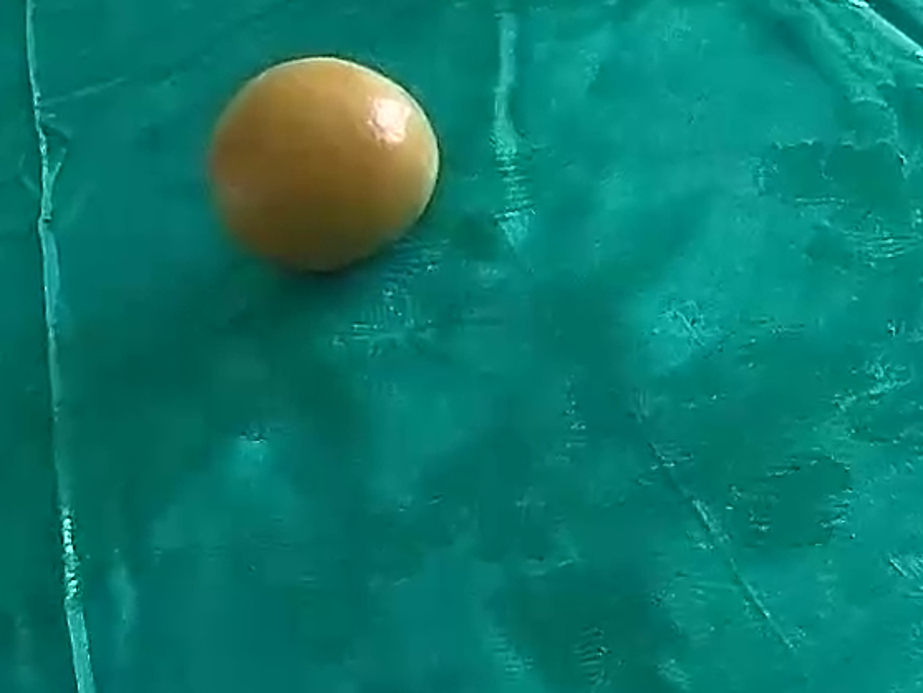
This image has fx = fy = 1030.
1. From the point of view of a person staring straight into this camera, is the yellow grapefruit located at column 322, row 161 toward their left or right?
Right.
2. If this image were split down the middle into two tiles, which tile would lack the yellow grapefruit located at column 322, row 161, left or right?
Right.
